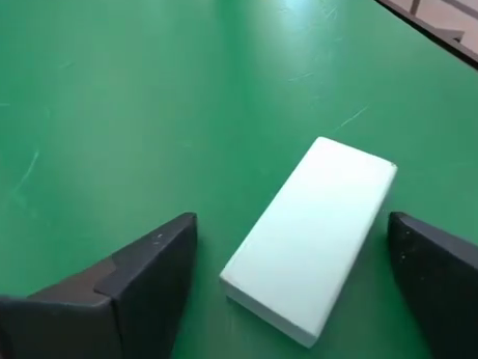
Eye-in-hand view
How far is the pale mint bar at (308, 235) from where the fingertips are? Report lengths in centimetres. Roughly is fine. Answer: Around 2 centimetres
